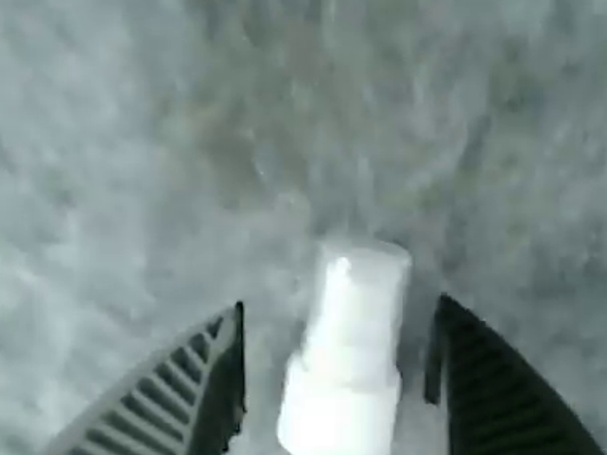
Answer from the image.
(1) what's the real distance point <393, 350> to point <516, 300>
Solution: approximately 1.0 inches
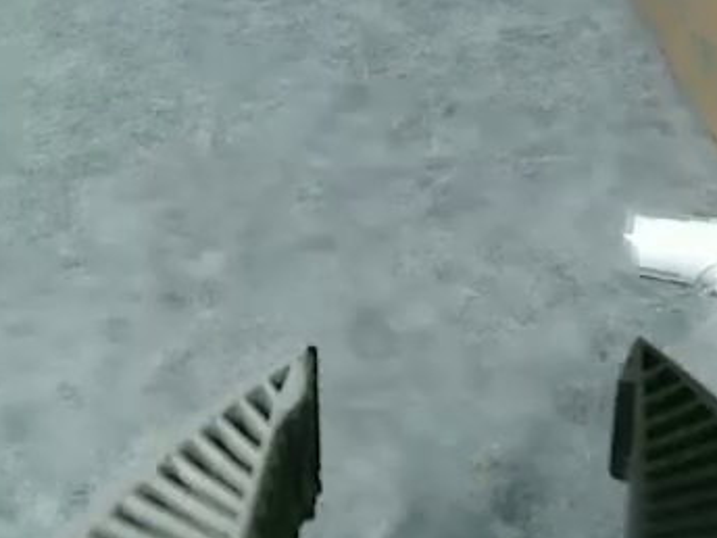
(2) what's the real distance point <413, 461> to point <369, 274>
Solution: approximately 2.2 inches
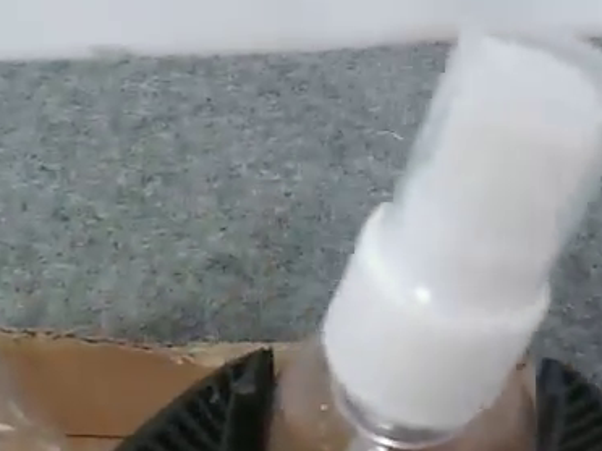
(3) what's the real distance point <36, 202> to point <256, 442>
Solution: approximately 11.2 inches
